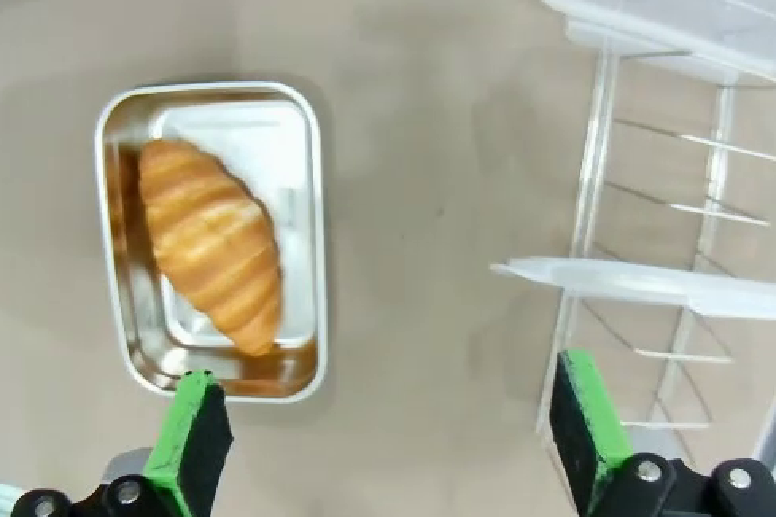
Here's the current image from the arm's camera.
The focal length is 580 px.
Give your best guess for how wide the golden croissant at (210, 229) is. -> 7.2 cm.
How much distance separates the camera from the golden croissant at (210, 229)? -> 32.1 cm.
